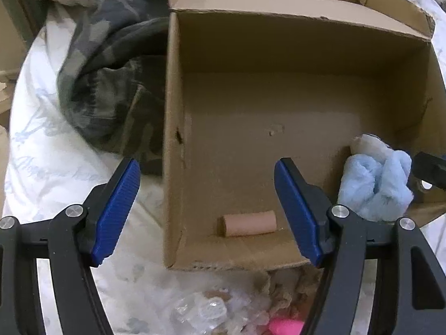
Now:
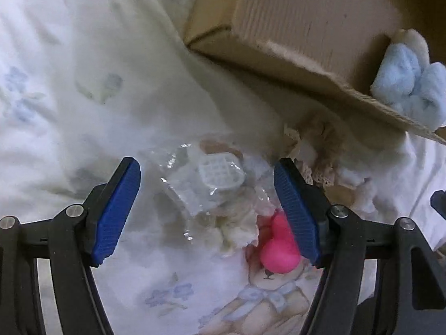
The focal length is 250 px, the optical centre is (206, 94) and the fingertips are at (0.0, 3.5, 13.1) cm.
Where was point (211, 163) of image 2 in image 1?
[206, 306]
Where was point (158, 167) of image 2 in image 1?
[178, 311]
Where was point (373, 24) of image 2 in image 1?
[330, 145]
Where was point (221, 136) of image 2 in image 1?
[215, 284]
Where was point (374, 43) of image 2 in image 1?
[336, 160]
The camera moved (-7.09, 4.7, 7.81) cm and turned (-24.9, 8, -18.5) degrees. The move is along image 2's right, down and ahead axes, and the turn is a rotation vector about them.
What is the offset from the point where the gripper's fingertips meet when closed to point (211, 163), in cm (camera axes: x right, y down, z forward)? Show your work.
In image 1: (206, 306)
Lens distortion: too large to triangulate
Estimated depth: about 12.6 cm
Right of the camera = (x - centre x) * depth / focal length = (211 - 206) * 12.6 / 250 = 0.3 cm
Down from the camera = (y - centre y) * depth / focal length = (163 - 94) * 12.6 / 250 = 3.5 cm
From the fingertips = (right, down, depth) - fingertips = (0.3, 3.5, 12.6) - (0.0, 3.5, 13.1) = (0.3, 0.0, -0.5) cm
Is that point where the fingertips would close? yes
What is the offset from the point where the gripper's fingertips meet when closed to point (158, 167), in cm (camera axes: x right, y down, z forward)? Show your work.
In image 1: (178, 311)
Lens distortion: too large to triangulate
Estimated depth: about 13.9 cm
Right of the camera: about -2.8 cm
Down from the camera: about 4.2 cm
From the fingertips = (right, down, depth) - fingertips = (-2.8, 4.2, 13.9) - (0.0, 3.5, 13.1) = (-2.8, 0.7, 0.8) cm
Is that point where the fingertips would close? maybe
